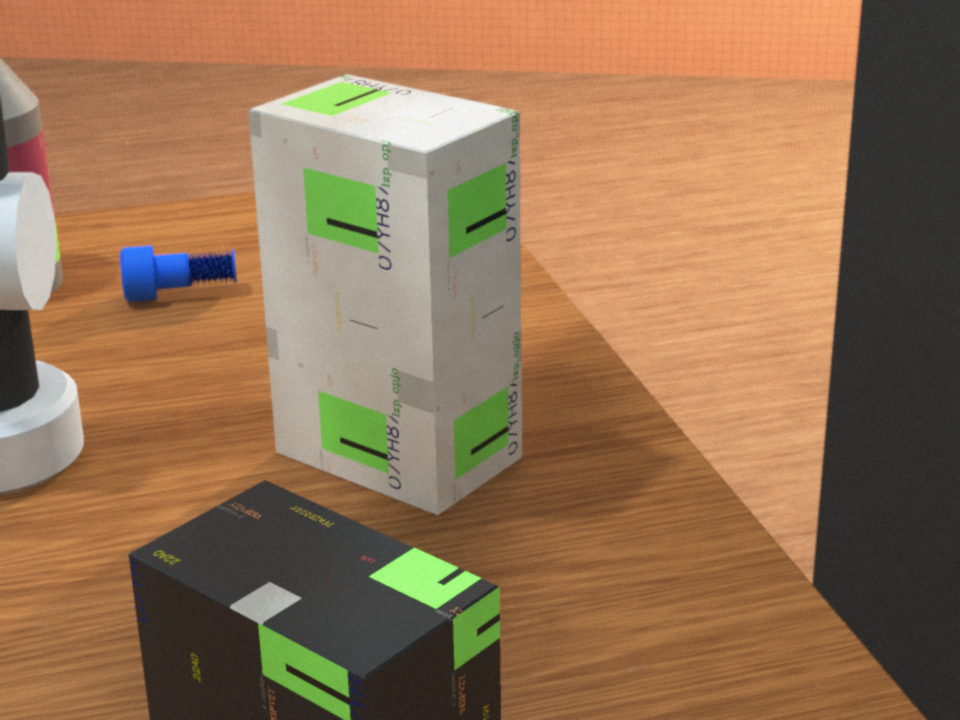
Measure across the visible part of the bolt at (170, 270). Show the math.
Real span ≈ 6.3 cm
Edges: (121, 275), (234, 265)
Span in pixels = √((234 − 121)² + (275 − 265)²) = 113 px
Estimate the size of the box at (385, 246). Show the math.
Real span ≈ 18.4 cm
Edges: (384, 83), (388, 495)
Span in pixels = √((388 − 384)² + (495 − 83)²) = 412 px
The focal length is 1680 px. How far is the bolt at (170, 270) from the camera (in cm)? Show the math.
Distance from the camera = focal length × real span ÷ span in pixels = 1680 × 6.3 ÷ 113 = 93.7 cm
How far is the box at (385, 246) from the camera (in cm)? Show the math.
Distance from the camera = focal length × real span ÷ span in pixels = 1680 × 18.4 ÷ 412 = 75.0 cm
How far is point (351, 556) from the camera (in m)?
0.571
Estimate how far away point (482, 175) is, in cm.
70.2
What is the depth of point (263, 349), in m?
0.897
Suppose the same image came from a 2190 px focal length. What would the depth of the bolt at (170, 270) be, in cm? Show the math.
Distance from the camera = focal length × real span ÷ span in pixels = 2190 × 6.3 ÷ 113 = 122.1 cm
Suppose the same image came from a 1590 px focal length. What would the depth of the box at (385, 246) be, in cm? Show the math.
Distance from the camera = focal length × real span ÷ span in pixels = 1590 × 18.4 ÷ 412 = 71.0 cm
